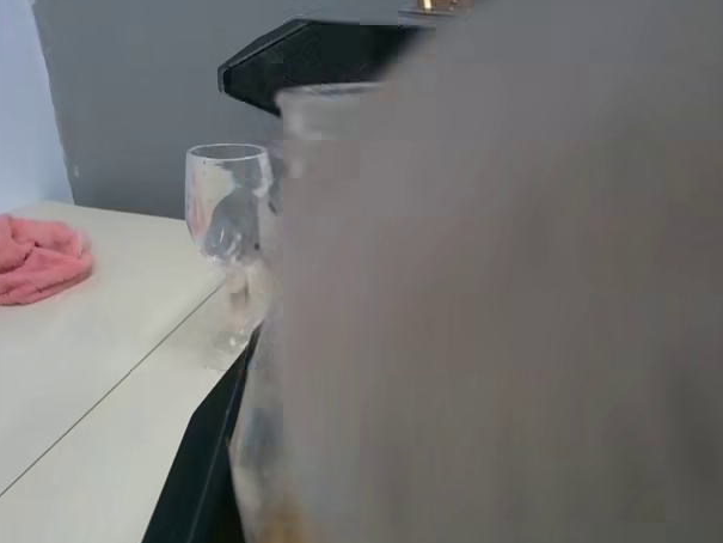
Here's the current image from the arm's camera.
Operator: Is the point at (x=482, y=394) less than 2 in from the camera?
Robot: no
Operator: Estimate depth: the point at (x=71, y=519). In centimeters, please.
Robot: around 26.1 cm
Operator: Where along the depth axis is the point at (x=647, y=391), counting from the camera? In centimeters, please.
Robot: around 7.9 cm
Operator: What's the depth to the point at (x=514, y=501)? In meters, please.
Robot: around 0.074 m
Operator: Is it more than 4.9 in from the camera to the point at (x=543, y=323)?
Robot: no
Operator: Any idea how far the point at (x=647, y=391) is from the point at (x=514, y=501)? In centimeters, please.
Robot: around 3.0 cm
